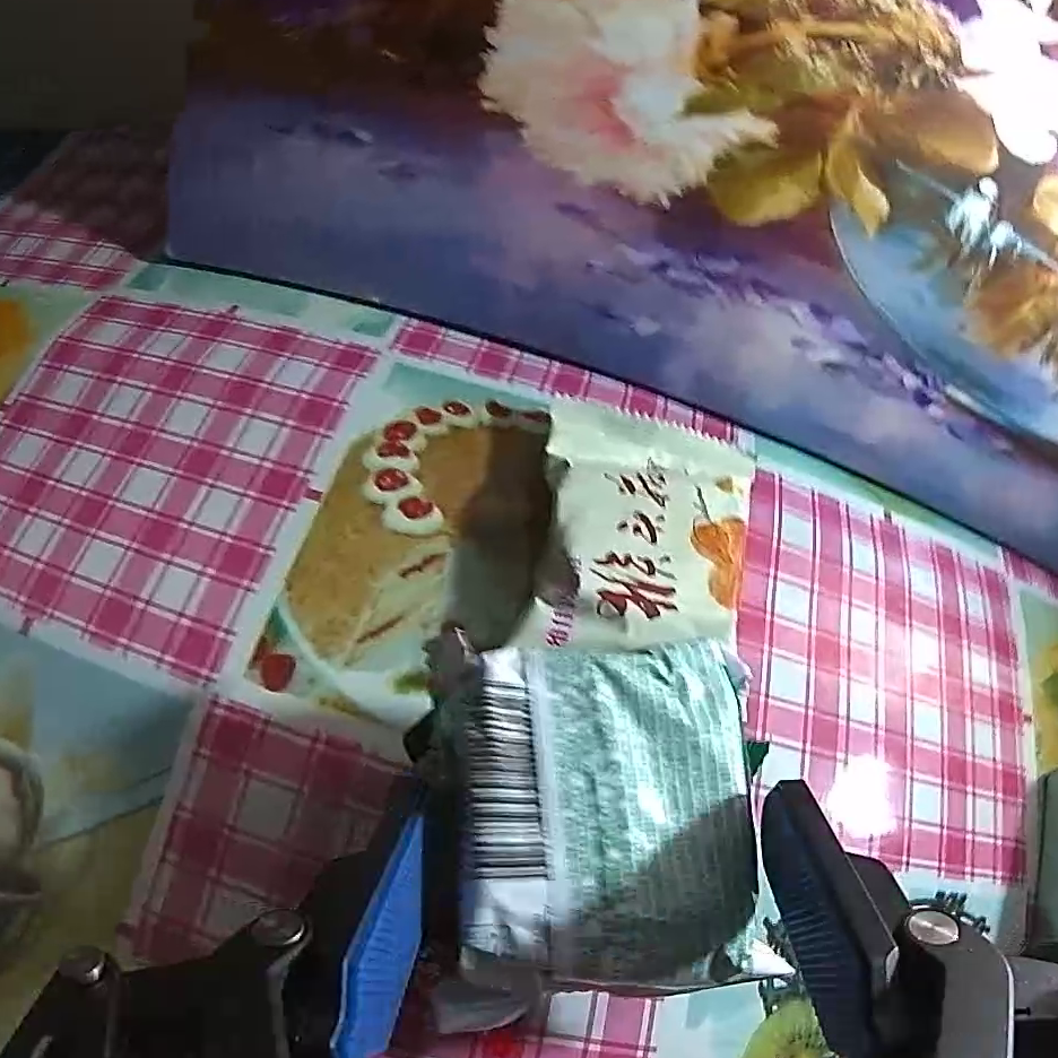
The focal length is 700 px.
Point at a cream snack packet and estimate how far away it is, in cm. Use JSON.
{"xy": [648, 531], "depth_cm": 18.0}
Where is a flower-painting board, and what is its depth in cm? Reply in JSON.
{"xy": [1019, 180], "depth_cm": 15.4}
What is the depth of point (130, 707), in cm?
14.3
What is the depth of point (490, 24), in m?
0.147
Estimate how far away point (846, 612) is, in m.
0.213
